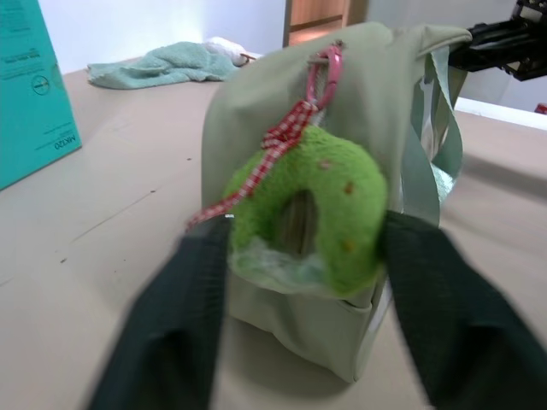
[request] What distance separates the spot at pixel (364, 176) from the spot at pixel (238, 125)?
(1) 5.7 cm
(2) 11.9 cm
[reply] 1
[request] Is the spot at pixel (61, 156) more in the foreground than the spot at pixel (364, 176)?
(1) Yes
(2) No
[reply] 2
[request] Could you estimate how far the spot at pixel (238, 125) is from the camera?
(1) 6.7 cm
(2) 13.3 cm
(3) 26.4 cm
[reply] 2
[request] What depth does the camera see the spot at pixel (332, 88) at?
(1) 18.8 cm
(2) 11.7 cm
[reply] 2
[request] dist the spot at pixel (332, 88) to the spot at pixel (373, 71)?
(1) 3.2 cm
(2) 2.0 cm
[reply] 2
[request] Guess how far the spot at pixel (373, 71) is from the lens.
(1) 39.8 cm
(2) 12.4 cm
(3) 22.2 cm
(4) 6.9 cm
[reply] 2
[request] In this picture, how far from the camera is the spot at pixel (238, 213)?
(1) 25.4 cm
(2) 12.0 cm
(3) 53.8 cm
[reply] 2
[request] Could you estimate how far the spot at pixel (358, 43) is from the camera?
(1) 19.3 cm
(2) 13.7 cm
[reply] 2
